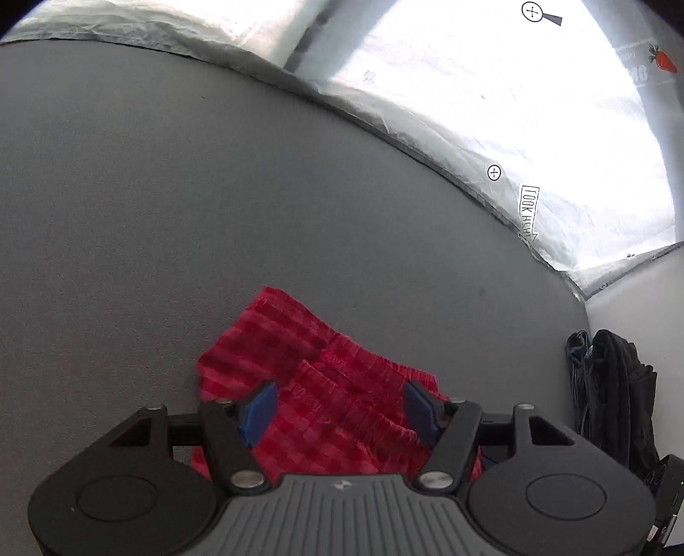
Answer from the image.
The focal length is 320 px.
**Question:** At which pixel can you see a red checked garment, and how far away, in cm?
**Answer:** column 316, row 385, 19.0 centimeters

**Question:** What distance separates the point at column 378, row 277 from the grey mat located at column 214, row 192? Use a full sentence.
**Answer:** The point at column 378, row 277 and the grey mat located at column 214, row 192 sit about 17.0 centimeters from each other.

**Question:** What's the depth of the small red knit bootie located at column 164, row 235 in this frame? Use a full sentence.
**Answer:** I can't spot any small red knit bootie.

